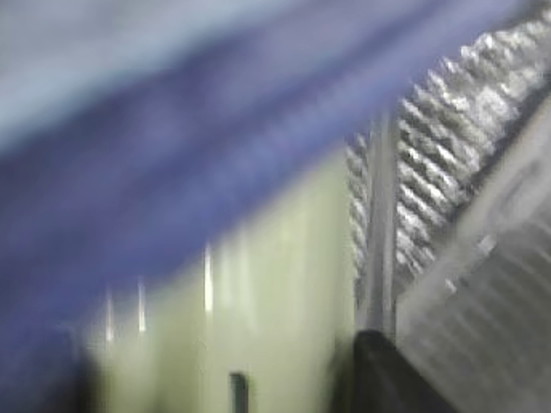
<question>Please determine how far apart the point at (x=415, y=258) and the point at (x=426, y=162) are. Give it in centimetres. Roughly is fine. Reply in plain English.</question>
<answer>The distance from the point at (x=415, y=258) to the point at (x=426, y=162) is 3 cm.</answer>
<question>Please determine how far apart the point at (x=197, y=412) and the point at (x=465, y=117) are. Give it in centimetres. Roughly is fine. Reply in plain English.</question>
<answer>The distance from the point at (x=197, y=412) to the point at (x=465, y=117) is 19 cm.</answer>
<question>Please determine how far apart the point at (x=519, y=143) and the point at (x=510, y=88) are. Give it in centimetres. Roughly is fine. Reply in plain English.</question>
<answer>The distance from the point at (x=519, y=143) to the point at (x=510, y=88) is 2 cm.</answer>
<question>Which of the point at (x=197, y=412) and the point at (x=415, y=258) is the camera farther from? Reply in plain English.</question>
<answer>Depth comparison of the point at (x=197, y=412) and the point at (x=415, y=258): the farther is the point at (x=415, y=258).</answer>
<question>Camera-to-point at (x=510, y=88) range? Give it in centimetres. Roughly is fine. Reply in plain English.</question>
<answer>The range from the camera to the point at (x=510, y=88) is 25 cm.</answer>
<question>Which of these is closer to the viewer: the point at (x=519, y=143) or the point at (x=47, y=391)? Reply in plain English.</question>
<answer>Of the point at (x=519, y=143) and the point at (x=47, y=391), the shallower in depth is the point at (x=47, y=391).</answer>
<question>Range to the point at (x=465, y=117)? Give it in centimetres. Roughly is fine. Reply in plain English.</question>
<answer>Looking through the camera, the point at (x=465, y=117) is about 25 cm away.</answer>
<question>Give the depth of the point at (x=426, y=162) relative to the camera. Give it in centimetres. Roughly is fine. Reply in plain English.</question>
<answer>The distance from the camera to the point at (x=426, y=162) is 26 cm.</answer>
